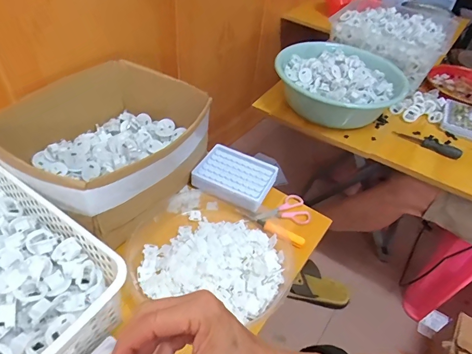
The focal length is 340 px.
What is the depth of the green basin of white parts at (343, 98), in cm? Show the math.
Edges: (275, 57), (403, 98)
Physical size ≈ 32.4 cm
Size in pixels = √((403 − 275)² + (98 − 57)²) = 134 px
Depth = focal length × physical size ÷ size in pixels = 340 × 32.4 ÷ 134 = 82.2 cm
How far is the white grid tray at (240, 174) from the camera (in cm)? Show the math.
Edges: (199, 162), (269, 191)
Physical size ≈ 13.8 cm
Size in pixels = √((269 − 199)² + (191 − 162)²) = 76 px
Depth = focal length × physical size ÷ size in pixels = 340 × 13.8 ÷ 76 = 61.7 cm
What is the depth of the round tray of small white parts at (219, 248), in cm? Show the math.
Edges: (129, 238), (291, 281)
Physical size ≈ 25.2 cm
Size in pixels = √((291 − 129)² + (281 − 238)²) = 168 px
Depth = focal length × physical size ÷ size in pixels = 340 × 25.2 ÷ 168 = 51.0 cm
